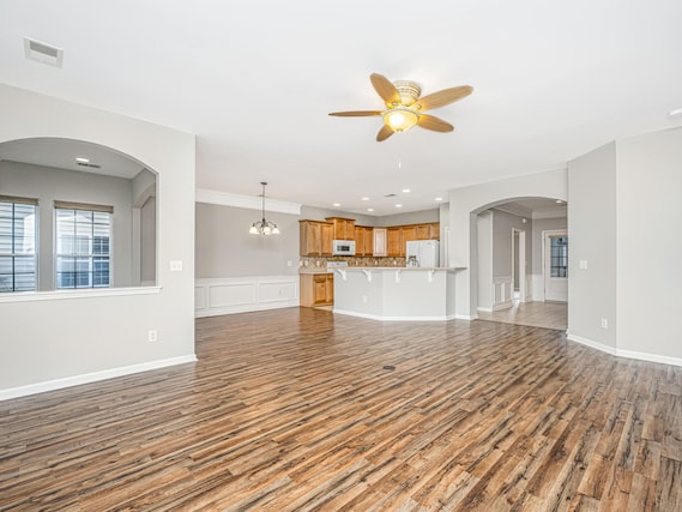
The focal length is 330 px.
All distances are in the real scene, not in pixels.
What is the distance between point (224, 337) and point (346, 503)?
4.15m

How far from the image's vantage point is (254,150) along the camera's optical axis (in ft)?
15.5

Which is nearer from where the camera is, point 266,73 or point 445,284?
point 266,73

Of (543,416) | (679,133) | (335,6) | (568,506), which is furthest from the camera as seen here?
(679,133)

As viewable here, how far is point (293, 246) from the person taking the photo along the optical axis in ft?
29.6

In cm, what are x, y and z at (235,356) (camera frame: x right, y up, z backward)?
(-134, -128, -433)

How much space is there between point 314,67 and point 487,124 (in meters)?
2.10

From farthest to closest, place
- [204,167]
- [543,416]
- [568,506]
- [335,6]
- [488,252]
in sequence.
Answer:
[488,252] > [204,167] > [543,416] > [335,6] > [568,506]

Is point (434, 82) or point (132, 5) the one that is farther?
point (434, 82)

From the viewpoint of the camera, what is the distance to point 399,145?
443 cm

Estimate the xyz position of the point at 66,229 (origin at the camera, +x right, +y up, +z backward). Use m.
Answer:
(-4.52, 0.43, -5.72)

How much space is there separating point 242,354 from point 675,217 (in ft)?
18.0

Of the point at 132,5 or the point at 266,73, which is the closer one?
the point at 132,5

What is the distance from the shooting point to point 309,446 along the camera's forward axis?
222 centimetres

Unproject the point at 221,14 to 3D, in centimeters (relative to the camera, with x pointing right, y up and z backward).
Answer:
(-74, 149, -210)

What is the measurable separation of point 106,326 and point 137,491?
2250 mm

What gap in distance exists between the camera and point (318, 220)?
9.51m

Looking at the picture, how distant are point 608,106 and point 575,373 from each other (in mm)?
2768

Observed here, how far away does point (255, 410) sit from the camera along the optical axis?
9.08 ft

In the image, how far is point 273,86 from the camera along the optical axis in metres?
2.98

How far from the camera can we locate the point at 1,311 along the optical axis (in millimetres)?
3072

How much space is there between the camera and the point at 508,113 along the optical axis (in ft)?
11.1

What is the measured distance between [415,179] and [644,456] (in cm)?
501
